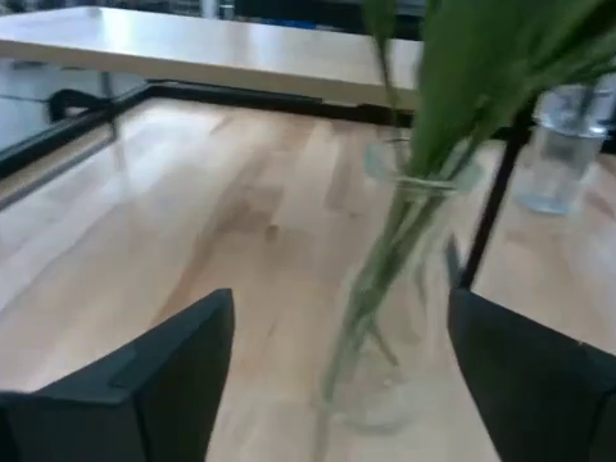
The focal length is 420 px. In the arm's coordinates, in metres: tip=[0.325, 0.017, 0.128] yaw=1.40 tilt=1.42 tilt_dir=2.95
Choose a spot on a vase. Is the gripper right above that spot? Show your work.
Vase: at (385, 335)
Spot straight below the gripper: below the picture
Offset right in the picture: about 0.054 m
Offset up in the picture: about 0.126 m
Picture right, in the arm's axes = (cos(yaw), sin(yaw)) = (cos(1.40), sin(1.40)) = (0.170, 0.985)
Picture up, in the arm's axes = (-sin(yaw), cos(yaw)) = (-0.985, 0.170)
Move = offset right * picture right + offset up * picture up = 0.054 * (0.170, 0.985) + 0.126 * (-0.985, 0.170) = (-0.115, 0.075) m
Target = tip + move = (0.325, 0.017) + (-0.115, 0.075) = (0.210, 0.092) m
Length of the move = sqrt((-0.115)^2 + 0.075^2) = 0.137 m
Lined up (within 0.02 m)? 0.137 >= 0.02, so no
